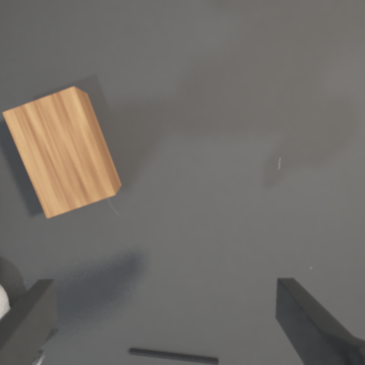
Question: Of the driver bit and the block, which is nearer to your fingertips?
Answer: Relative to the fingertips, the closer of the driver bit and the block is the block.

